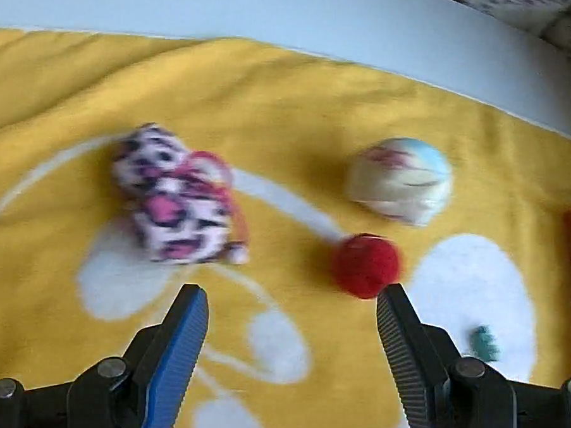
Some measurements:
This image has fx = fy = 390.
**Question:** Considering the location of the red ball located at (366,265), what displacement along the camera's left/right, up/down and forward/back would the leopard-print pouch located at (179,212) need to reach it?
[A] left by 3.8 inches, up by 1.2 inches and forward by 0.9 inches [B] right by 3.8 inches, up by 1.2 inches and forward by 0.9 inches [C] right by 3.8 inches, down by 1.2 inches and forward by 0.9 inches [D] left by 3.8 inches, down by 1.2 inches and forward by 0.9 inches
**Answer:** C

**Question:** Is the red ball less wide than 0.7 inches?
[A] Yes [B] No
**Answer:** B

